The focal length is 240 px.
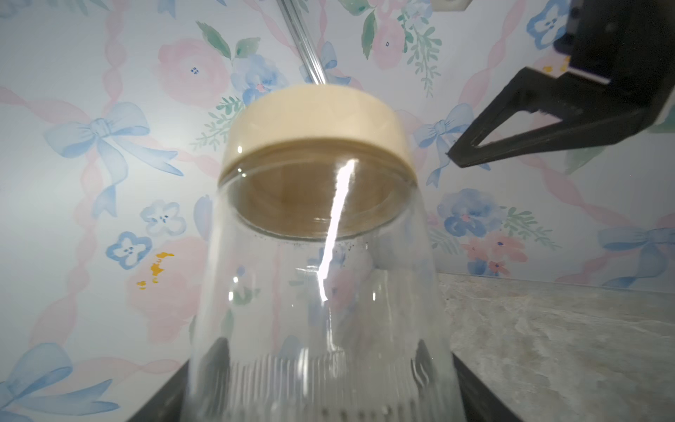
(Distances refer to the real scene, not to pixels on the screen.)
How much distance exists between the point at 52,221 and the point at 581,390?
83.8cm

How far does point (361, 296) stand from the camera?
0.231 feet

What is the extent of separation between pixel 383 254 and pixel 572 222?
60.8 centimetres

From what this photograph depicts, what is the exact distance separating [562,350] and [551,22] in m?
0.495

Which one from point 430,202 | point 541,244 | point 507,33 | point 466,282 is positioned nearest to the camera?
point 507,33

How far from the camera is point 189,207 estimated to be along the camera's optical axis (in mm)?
494

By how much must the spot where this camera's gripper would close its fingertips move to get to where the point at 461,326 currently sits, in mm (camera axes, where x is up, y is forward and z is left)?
(-176, 417, -279)

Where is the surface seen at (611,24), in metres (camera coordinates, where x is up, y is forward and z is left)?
(0.095, 0.125, -0.148)

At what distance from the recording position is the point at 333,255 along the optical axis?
7.4 cm

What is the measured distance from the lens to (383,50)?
554 mm

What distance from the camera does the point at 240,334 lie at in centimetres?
6.2

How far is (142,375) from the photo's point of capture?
41.7 cm

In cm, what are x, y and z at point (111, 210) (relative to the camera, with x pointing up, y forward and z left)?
(0.9, 41.8, 39.3)

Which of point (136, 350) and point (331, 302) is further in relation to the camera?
point (136, 350)

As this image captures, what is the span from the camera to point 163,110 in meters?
0.479

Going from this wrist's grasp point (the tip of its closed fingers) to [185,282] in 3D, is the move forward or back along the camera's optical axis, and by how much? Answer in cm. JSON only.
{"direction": "forward", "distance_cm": 37.9}

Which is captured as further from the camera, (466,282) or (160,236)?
(466,282)

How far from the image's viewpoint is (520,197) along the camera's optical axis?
514mm

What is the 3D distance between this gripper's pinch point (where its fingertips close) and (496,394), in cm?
45.0

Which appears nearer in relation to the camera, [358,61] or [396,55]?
[396,55]

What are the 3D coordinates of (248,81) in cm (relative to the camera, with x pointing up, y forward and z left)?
(31.5, 59.1, 21.2)

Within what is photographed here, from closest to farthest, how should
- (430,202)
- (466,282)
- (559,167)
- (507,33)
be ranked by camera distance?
(507,33) < (559,167) < (466,282) < (430,202)

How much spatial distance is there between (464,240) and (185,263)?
2.265 ft

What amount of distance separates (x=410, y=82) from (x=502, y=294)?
0.500m

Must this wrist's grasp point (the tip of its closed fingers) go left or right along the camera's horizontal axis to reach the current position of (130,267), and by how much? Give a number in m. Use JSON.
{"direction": "left", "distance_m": 0.364}

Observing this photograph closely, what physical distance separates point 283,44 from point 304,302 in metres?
0.765

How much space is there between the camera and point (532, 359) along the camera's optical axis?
0.399 m
